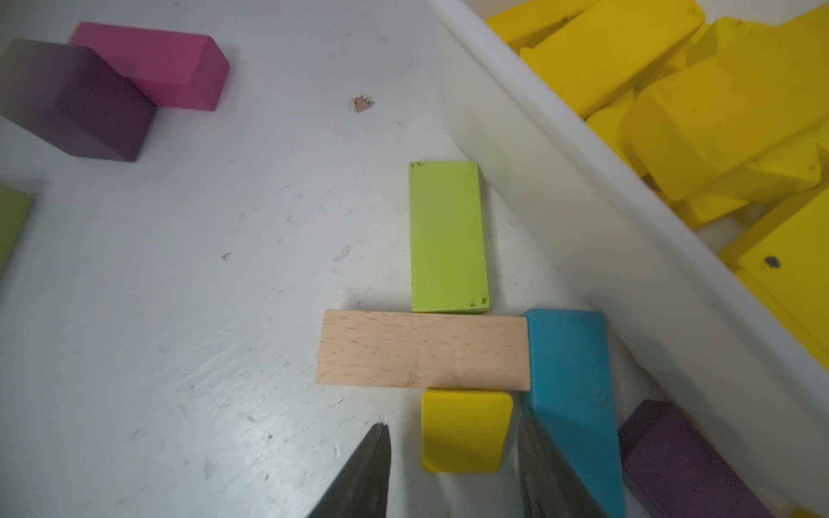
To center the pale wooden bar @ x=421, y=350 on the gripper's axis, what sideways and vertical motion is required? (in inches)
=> left 0.3 / up 0.8
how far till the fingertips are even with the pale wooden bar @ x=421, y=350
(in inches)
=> 0.6
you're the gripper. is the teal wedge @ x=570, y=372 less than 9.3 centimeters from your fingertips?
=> Yep.
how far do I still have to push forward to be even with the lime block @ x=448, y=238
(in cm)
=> 4.3
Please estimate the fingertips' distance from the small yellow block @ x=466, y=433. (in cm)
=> 0.7
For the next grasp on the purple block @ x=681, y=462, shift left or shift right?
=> right
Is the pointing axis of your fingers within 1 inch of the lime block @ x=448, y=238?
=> Nope.
